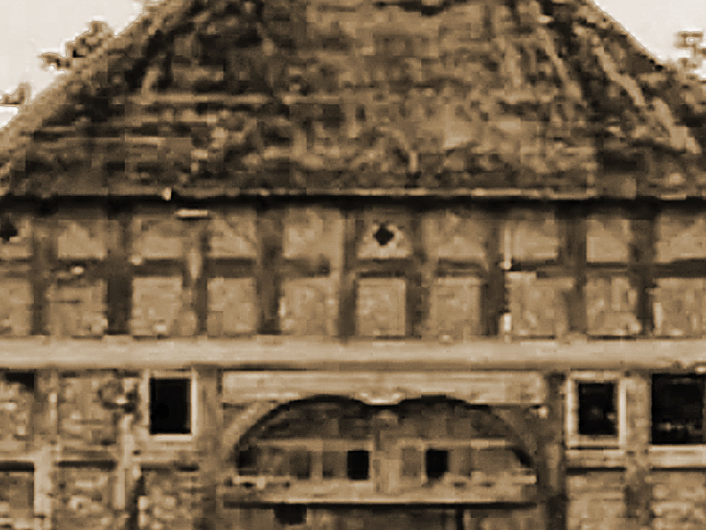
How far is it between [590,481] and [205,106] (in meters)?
4.72

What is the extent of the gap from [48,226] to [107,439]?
194cm

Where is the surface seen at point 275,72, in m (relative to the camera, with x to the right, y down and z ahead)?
(-0.69, -1.72, 22.35)

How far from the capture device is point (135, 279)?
21918 millimetres

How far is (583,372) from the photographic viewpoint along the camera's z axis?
21750 millimetres

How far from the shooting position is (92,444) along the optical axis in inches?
857

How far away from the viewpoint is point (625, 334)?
21804 mm

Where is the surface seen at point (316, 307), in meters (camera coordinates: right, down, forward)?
(-0.32, 0.37, 21.82)

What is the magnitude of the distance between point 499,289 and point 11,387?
4.33m

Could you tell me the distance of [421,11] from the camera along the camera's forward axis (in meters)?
22.7

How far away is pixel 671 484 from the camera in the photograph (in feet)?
71.1

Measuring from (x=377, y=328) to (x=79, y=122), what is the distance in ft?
10.5

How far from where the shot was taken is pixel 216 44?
2246 cm

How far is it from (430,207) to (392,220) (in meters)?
0.36

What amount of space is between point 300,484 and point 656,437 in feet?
10.6

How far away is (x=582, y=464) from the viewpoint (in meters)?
21.7

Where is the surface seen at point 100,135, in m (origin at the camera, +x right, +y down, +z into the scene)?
(-2.21, -1.13, 21.99)

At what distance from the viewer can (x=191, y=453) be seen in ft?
71.2
